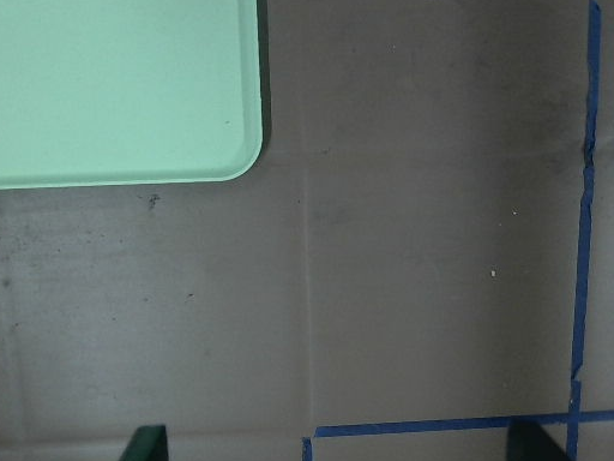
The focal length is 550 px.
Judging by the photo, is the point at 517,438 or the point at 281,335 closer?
the point at 517,438

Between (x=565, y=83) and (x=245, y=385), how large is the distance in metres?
0.36

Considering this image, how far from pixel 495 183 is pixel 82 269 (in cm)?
34.7

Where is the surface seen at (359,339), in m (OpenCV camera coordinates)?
(0.045, 0.093, 0.476)

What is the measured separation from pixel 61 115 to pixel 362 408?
1.143 ft

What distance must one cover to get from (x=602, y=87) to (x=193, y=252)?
35.8 centimetres

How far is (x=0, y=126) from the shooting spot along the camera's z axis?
1.400 ft

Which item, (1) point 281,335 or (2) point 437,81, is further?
(1) point 281,335

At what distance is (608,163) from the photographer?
18.17 inches

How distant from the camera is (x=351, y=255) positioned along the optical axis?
46.3cm

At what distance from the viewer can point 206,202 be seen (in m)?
0.45

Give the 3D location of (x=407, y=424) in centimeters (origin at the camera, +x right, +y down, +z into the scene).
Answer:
(8.9, 17.2, 49.2)

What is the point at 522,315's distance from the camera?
480mm

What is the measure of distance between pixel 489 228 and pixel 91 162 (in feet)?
1.08

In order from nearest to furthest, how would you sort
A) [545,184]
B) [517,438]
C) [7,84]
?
1. [517,438]
2. [7,84]
3. [545,184]

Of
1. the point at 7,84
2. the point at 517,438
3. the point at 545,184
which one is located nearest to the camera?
the point at 517,438

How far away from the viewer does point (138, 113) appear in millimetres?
432

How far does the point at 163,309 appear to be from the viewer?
0.46 meters

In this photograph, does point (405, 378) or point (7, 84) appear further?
point (405, 378)

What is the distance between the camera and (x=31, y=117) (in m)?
0.43

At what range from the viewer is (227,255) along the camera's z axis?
457mm

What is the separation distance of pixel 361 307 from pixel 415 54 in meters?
0.21

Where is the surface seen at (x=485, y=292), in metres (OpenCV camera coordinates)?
(0.152, 0.053, 0.475)
